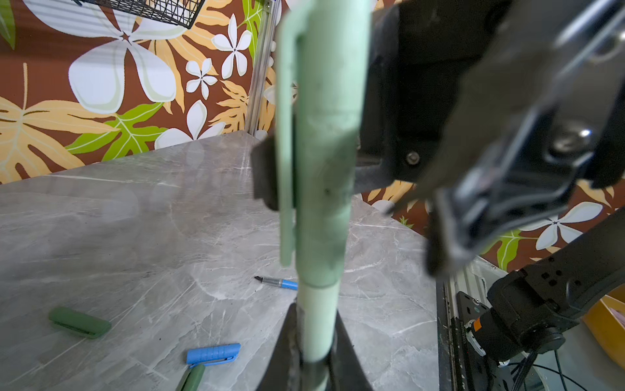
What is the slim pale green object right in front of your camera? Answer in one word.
Pen
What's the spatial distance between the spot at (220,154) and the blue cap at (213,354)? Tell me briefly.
My estimate is 46.7 cm.
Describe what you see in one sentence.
A pale green pen is held upright close to the camera above a grey marbled table with blue and dark green pen parts on it, with robot hardware on the right and a brown floral-patterned backdrop behind.
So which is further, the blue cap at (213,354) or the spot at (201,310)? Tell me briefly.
I think the spot at (201,310).
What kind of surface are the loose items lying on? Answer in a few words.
A grey marble-patterned tabletop
